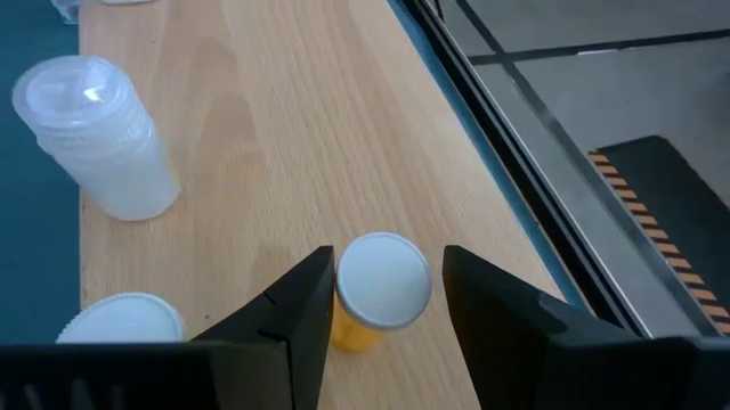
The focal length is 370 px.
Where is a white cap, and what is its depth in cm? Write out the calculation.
Location: (383, 283)
Edge pixels: (384, 232), (384, 329)
Size in the image = 329 - 232 = 97 px
True size ~ 2.6 cm
Distance from the camera = focal length * true size / size in the image = 370 * 2.6 / 97 = 9.9 cm
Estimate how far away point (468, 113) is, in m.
0.435
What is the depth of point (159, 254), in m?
0.152
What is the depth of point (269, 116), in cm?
19.8
